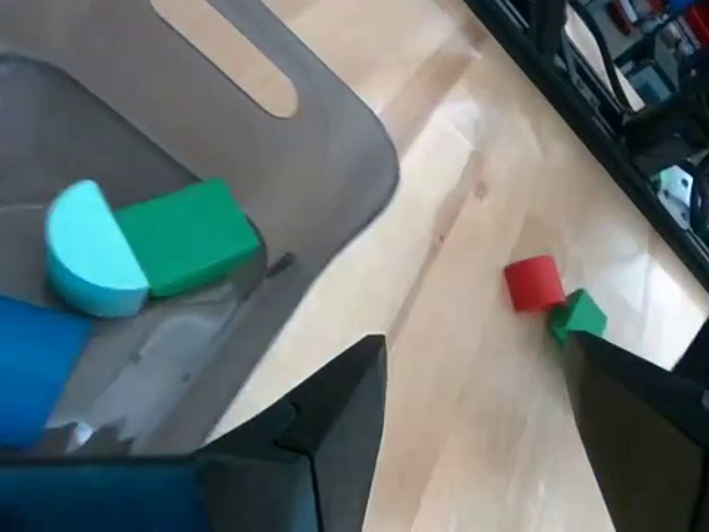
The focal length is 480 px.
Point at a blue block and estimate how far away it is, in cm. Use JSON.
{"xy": [9, 362], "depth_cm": 11.9}
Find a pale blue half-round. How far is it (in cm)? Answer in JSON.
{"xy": [93, 253], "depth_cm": 13.2}
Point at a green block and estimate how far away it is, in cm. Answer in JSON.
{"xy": [581, 316], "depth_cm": 30.3}
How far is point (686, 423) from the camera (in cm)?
6.4
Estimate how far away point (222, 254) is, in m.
0.165
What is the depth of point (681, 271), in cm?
48.2
